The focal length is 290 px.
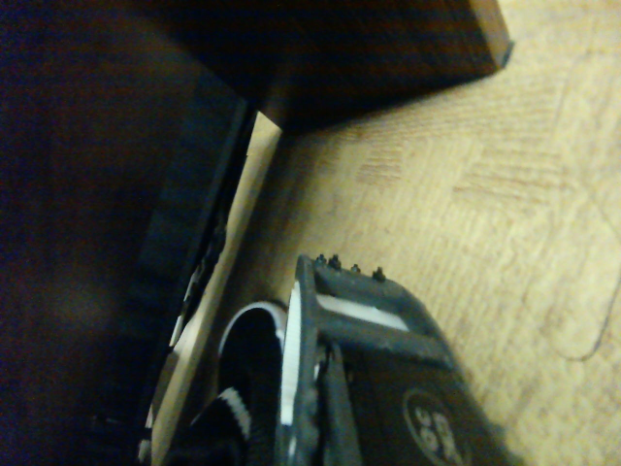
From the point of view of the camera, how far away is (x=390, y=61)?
9.6 cm

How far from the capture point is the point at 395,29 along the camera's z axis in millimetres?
83

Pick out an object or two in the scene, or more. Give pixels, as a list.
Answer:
- pale wood floor (504, 194)
- black white-soled shoe (244, 388)
